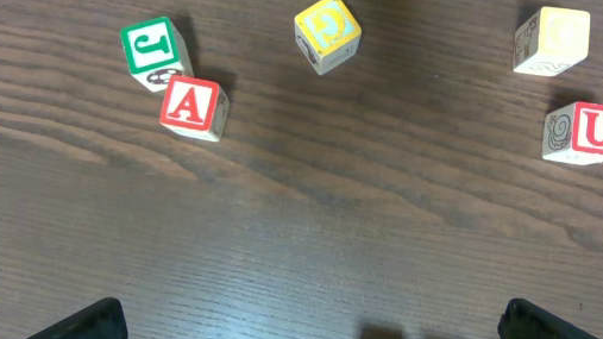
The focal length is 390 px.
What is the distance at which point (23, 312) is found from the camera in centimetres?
24.2

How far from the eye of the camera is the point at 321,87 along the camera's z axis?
257 millimetres

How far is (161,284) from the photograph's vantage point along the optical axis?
0.243 meters

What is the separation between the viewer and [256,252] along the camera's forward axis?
0.244m

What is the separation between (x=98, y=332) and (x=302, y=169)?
0.577 ft

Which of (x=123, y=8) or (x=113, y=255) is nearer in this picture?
(x=113, y=255)

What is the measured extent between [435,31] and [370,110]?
0.070 meters

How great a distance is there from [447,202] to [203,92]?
0.166 metres

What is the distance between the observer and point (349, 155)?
0.824 ft

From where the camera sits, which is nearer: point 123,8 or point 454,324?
point 454,324

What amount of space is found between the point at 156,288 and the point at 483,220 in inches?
8.39

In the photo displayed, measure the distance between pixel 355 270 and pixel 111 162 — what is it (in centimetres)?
17.2

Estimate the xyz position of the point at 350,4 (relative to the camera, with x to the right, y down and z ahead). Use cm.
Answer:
(3.3, -11.1, 26.4)

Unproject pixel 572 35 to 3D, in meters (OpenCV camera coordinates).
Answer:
(0.160, -0.079, 0.226)

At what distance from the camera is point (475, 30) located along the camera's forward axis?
10.23 inches

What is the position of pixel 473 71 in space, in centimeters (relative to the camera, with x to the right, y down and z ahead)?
(11.5, -6.5, 25.6)

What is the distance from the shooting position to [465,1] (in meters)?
0.263

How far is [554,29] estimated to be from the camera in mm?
227

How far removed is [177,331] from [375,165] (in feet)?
0.535

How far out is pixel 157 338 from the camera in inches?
9.40
